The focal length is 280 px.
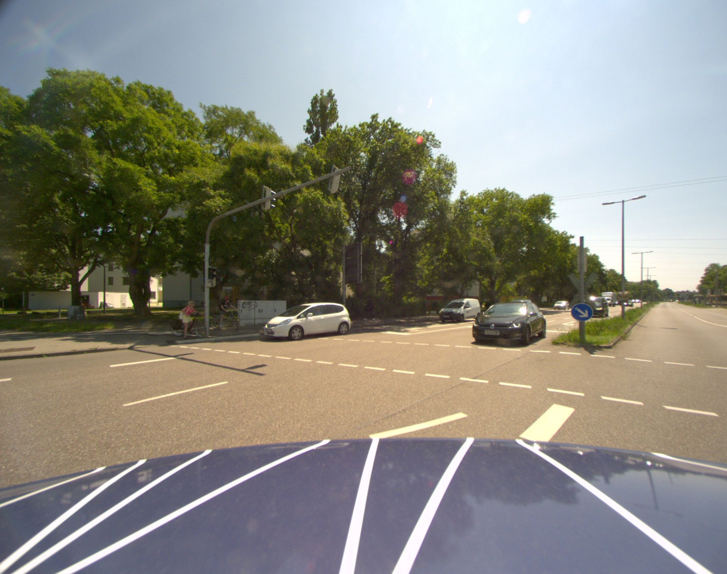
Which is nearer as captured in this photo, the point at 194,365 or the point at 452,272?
the point at 194,365

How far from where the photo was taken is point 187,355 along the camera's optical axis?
9.18m

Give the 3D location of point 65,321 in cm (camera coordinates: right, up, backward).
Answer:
(-2144, -256, -2117)

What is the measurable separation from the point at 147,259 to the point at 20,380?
1872cm

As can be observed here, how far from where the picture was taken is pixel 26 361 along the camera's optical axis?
8.76 meters

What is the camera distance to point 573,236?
42.7 metres

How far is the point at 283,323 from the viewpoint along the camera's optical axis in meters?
11.2

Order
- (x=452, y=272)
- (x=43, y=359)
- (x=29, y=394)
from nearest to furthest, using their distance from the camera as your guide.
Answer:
1. (x=29, y=394)
2. (x=43, y=359)
3. (x=452, y=272)

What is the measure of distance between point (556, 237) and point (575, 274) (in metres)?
32.1

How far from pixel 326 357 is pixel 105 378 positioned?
16.3 ft

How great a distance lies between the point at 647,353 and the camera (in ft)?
26.3

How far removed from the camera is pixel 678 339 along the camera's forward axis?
10.9 meters

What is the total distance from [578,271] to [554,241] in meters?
33.4

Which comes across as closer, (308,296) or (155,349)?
(155,349)

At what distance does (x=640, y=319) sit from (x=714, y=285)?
59773 mm

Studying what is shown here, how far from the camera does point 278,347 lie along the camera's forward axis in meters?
10.3

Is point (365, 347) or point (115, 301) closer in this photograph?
point (365, 347)

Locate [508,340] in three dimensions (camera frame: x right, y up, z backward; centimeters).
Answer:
(499, -182, -924)

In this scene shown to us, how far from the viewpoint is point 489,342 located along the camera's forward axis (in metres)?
10.4

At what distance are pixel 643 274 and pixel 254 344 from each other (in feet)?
180

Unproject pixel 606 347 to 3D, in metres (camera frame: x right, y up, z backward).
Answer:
(7.47, -1.86, -8.15)

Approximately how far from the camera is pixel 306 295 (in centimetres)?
1932

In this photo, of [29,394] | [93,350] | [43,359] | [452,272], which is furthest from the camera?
[452,272]
